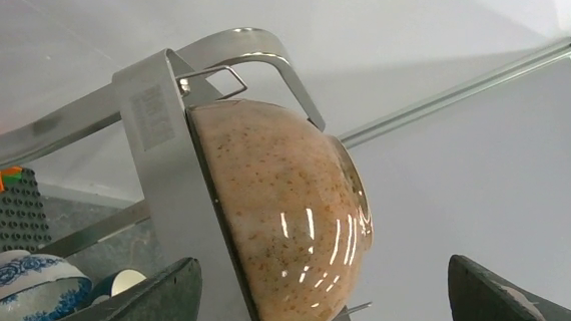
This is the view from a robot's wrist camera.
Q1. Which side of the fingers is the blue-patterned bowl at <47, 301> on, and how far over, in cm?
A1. Around 28.9 cm to the left.

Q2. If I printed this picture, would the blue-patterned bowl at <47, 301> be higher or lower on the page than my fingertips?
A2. The blue-patterned bowl at <47, 301> is lower in the picture.

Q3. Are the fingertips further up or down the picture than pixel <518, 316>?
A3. The fingertips are further up in the picture.

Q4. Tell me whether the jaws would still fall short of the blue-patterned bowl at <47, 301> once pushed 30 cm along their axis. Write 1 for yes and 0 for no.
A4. 0

